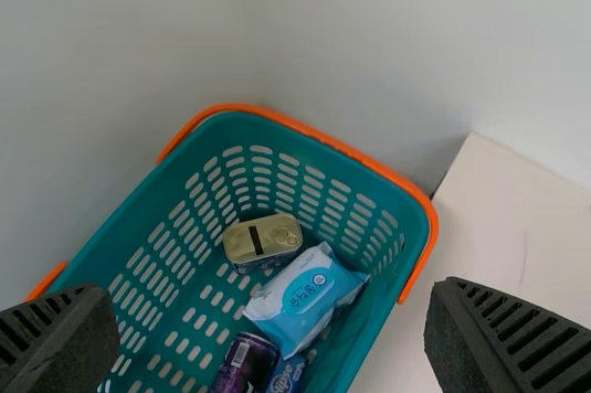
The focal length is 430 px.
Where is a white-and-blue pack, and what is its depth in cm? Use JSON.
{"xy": [293, 308], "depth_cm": 51.6}
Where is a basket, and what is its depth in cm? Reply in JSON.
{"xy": [243, 162], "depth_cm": 51.2}
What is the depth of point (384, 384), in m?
0.41
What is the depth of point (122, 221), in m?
0.40
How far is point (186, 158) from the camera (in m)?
0.43
